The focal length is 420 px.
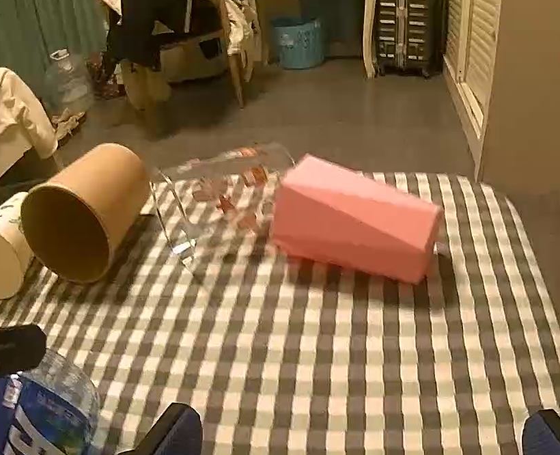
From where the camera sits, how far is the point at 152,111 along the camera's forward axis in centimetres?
198.6

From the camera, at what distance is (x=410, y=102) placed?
185.9 cm

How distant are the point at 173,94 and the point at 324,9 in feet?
3.381

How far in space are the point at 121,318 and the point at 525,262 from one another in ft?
0.930

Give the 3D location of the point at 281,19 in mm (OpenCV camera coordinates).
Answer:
(-44, -1322, 2454)

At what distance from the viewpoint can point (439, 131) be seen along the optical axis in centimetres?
159.4

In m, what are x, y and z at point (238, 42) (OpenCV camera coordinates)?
(-0.216, -0.842, 1.787)

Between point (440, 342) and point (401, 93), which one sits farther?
point (401, 93)

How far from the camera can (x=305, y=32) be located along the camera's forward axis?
2.322m

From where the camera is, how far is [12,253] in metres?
0.294

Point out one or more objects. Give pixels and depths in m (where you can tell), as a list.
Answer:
- pink cup (358, 227): 0.243 m
- brown paper cup (81, 223): 0.346 m
- clear glass cup (221, 189)
- blue label (23, 442): 0.144 m
- checked table (365, 367): 0.215 m

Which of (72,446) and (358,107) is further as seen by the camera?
(358,107)

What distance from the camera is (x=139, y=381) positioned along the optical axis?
22.9 cm

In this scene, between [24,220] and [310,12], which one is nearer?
[24,220]

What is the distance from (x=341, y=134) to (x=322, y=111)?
0.280m

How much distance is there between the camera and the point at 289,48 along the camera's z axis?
240.1 centimetres

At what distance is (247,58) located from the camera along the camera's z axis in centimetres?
211.4

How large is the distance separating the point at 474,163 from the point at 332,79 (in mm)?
1124
